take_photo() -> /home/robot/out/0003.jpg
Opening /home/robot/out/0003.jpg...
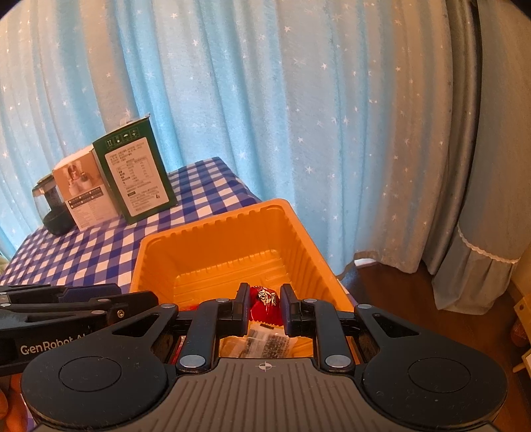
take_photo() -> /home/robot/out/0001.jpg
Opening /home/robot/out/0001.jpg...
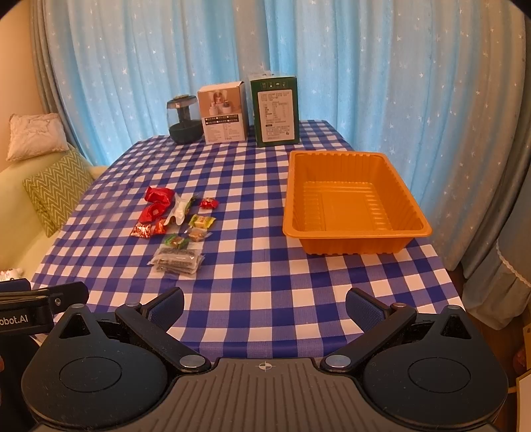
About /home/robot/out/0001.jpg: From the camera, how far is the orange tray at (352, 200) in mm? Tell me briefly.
About 485 millimeters from the camera.
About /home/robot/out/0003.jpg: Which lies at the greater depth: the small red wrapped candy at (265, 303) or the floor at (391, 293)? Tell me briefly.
The floor is further away.
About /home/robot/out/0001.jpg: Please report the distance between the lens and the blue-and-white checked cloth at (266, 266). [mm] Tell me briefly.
The blue-and-white checked cloth at (266, 266) sits about 374 millimeters away.
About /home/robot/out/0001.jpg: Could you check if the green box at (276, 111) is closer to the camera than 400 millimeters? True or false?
false
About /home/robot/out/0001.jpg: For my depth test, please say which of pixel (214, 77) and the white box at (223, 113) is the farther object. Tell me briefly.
Pixel (214, 77) is further away.
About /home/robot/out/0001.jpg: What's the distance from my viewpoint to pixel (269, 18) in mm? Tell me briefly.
It's 700 millimeters away.
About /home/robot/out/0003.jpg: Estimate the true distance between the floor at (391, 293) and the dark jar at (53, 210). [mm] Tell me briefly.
It comes to 1455 millimeters.
